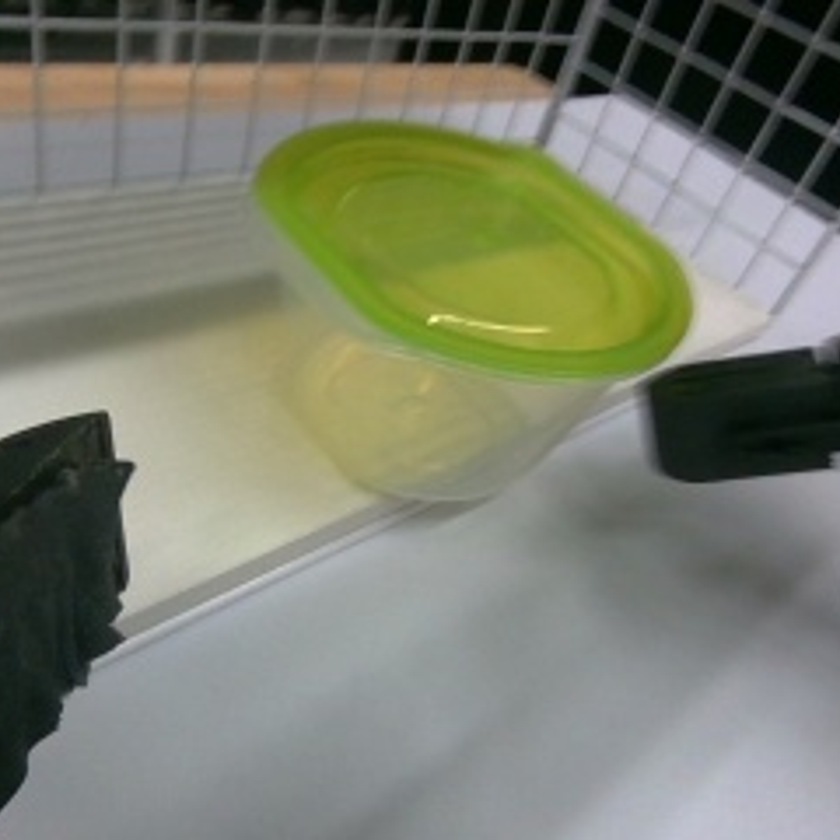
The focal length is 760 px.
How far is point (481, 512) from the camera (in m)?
0.22
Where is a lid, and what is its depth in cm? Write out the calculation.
Location: (470, 250)
Endpoints: (265, 207), (686, 296)
Apparent size = sqrt((686 - 265)^2 + (296 - 207)^2) = 430 px
Real size: about 10.2 cm
Depth = focal length * real size / apparent size = 760 * 10.2 / 430 = 18.0 cm
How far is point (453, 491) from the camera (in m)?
0.21
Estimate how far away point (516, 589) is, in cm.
20.6
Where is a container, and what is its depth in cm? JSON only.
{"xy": [491, 295], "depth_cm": 18.0}
